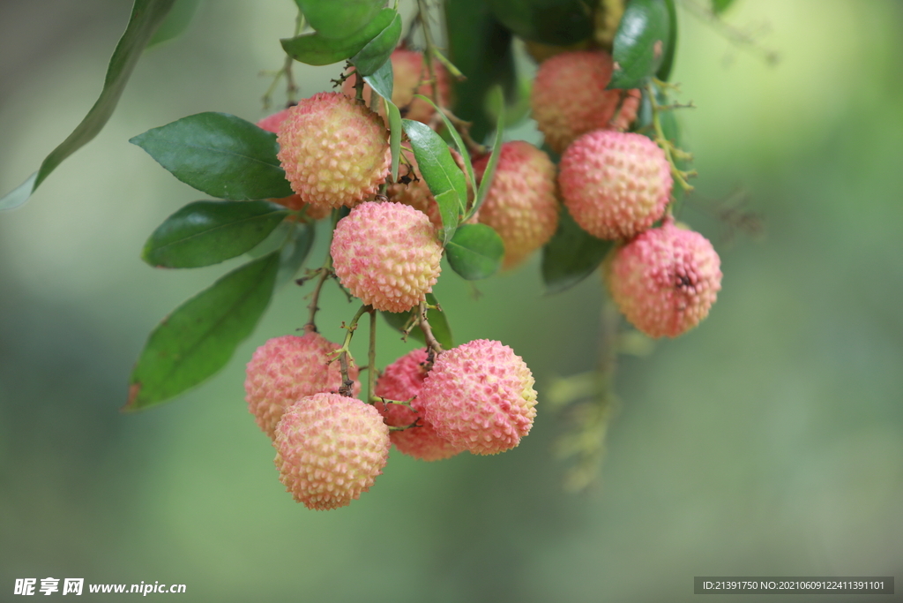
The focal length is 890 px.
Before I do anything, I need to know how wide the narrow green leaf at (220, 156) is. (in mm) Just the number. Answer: 21
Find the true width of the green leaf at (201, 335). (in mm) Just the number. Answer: 22
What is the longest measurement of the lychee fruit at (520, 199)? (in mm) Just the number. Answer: 35
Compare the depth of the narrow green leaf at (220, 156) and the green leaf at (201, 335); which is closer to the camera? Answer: narrow green leaf
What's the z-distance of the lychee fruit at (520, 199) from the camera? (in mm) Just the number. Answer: 256
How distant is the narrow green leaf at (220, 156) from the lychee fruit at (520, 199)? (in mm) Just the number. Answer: 85
